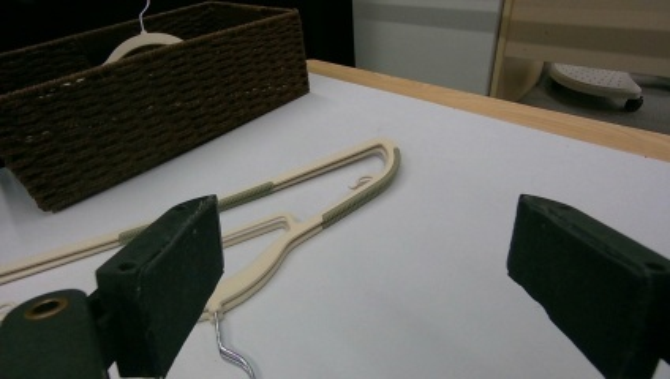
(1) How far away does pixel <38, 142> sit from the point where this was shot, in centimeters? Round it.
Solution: 33cm
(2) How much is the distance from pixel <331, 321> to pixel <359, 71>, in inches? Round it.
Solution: 20in
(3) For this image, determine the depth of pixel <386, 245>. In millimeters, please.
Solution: 276mm
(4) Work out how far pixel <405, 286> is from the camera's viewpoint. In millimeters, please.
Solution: 244mm
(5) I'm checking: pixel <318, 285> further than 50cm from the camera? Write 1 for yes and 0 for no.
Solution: 0
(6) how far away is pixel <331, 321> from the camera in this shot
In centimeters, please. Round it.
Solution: 23cm
